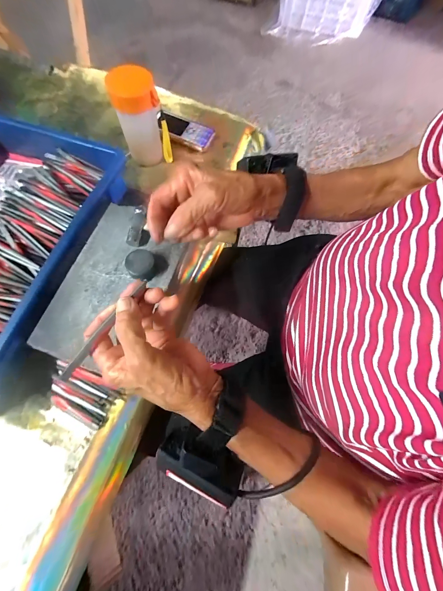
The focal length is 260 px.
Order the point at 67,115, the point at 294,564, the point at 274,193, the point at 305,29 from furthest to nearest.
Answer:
the point at 305,29 → the point at 294,564 → the point at 67,115 → the point at 274,193

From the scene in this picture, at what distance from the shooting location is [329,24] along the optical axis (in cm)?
154.6

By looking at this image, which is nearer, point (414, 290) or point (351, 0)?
point (414, 290)

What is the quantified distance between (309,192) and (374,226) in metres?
0.078

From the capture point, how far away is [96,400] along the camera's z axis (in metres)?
0.332

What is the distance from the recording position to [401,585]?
0.546ft

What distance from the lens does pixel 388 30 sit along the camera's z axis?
1.643 meters

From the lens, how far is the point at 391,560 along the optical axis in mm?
175

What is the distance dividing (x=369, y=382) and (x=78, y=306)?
328 millimetres

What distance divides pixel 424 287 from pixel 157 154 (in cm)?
48.2

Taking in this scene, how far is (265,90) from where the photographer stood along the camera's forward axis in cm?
145.2

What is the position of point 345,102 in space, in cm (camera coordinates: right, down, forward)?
(69.6, -108.9, 146.0)

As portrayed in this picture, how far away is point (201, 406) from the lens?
0.632 ft

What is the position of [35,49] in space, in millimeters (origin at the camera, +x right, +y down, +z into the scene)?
(-682, -898, 920)

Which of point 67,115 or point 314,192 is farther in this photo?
point 67,115

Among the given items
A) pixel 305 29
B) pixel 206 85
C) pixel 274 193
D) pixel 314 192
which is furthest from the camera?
pixel 305 29

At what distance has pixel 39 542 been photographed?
27.7 cm

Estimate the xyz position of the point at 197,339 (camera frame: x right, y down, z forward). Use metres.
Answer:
(-0.088, 0.158, 0.917)

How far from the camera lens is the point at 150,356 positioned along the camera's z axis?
0.185 m

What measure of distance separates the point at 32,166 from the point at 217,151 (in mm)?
345

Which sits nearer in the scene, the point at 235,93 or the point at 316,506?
the point at 316,506

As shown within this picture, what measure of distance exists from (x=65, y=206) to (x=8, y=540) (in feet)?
1.369

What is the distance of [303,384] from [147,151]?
474 millimetres
